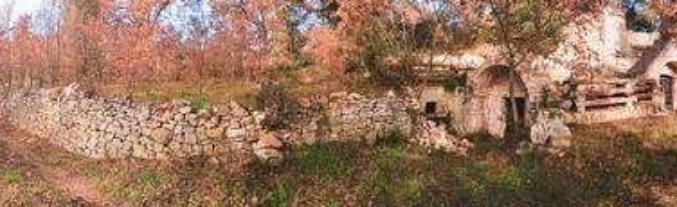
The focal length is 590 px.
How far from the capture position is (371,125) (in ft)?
53.4

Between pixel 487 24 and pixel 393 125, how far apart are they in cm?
401

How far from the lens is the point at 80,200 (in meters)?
12.4

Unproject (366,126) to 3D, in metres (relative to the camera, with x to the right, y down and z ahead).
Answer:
(0.79, 0.64, 16.19)

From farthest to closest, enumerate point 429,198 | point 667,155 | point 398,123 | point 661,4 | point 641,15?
point 641,15
point 661,4
point 398,123
point 667,155
point 429,198

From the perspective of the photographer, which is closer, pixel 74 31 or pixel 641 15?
pixel 74 31

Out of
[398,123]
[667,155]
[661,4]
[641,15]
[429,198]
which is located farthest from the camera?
[641,15]

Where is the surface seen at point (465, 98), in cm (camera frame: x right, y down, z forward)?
(396, -16, 1791)

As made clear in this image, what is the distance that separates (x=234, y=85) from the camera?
17.8 metres

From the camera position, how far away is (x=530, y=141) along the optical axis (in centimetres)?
1529

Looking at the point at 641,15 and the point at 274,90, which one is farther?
the point at 641,15

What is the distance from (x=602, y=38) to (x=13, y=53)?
30.6 meters

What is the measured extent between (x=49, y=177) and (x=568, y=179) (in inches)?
472

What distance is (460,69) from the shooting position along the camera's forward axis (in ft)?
60.4

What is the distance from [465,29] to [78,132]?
11.7m

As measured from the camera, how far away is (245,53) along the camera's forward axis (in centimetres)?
2006

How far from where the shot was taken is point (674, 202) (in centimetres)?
1046

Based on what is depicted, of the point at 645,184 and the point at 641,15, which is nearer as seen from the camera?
the point at 645,184

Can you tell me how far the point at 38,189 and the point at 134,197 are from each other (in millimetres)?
2427

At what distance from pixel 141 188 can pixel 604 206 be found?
9.20 m

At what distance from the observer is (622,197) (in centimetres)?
1091

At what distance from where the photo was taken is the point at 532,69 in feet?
60.0

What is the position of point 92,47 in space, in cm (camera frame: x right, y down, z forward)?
(-982, -229, 2542)
